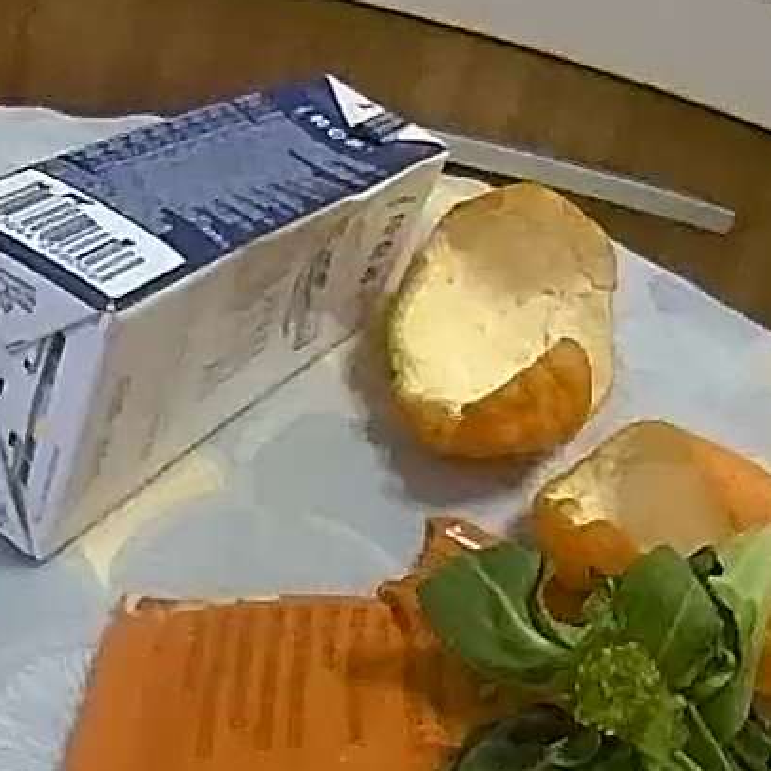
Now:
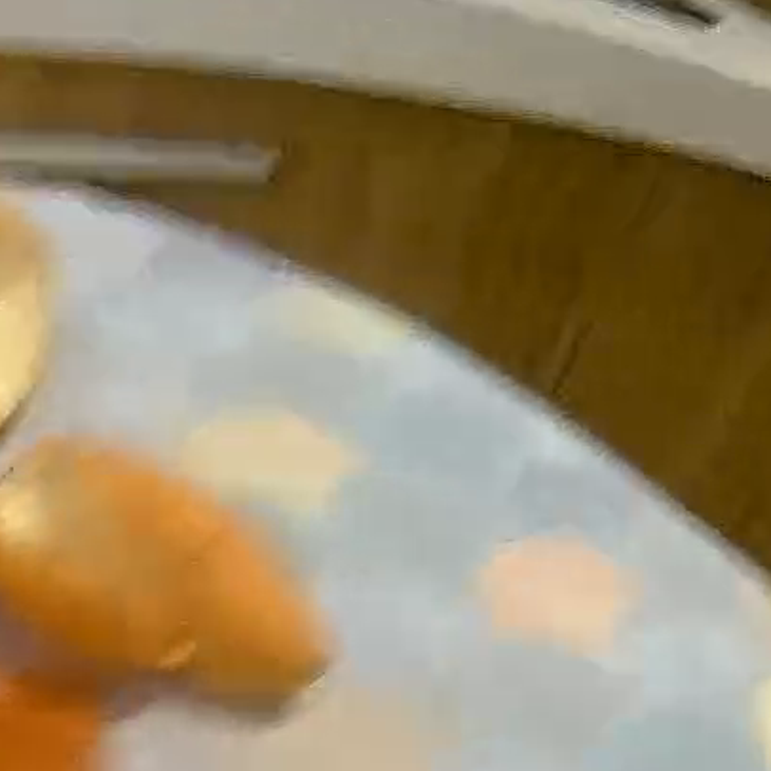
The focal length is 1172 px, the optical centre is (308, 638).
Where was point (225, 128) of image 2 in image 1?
[689, 171]
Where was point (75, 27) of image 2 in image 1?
[584, 36]
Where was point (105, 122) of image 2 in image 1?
[586, 141]
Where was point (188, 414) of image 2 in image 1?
hidden
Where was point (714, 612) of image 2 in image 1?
out of view
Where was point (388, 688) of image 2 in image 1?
out of view
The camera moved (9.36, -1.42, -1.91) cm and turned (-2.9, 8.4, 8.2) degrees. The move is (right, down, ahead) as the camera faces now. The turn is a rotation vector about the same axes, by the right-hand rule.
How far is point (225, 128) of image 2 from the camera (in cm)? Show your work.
Same point in image 1: (689, 171)
Lens distortion: too large to triangulate
Depth by eye ≈ 43.8 cm
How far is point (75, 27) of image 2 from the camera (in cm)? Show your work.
Same point in image 1: (584, 36)
Lens distortion: too large to triangulate
Depth by eye ≈ 36.9 cm
